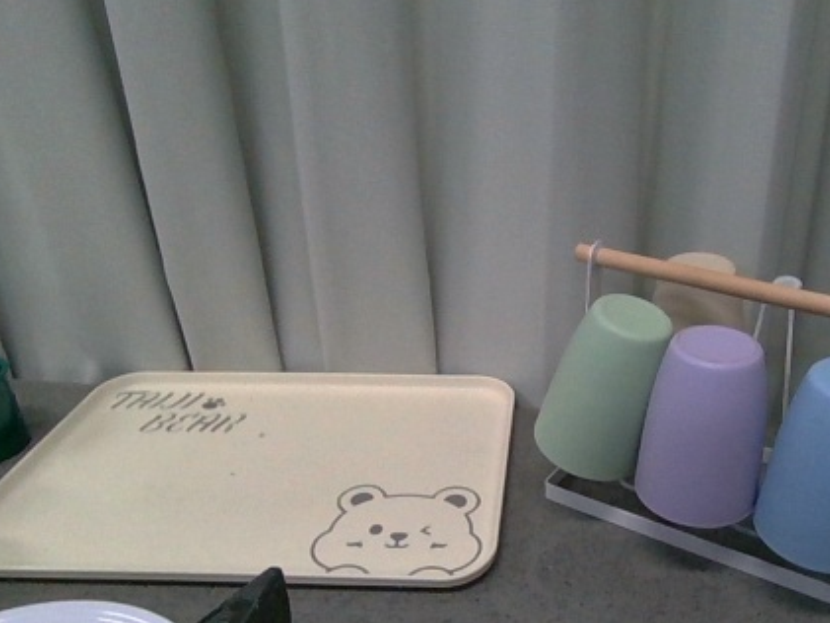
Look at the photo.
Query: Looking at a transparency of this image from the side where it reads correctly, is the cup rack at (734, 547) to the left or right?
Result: Right.
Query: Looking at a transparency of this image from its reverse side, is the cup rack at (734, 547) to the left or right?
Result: Left.
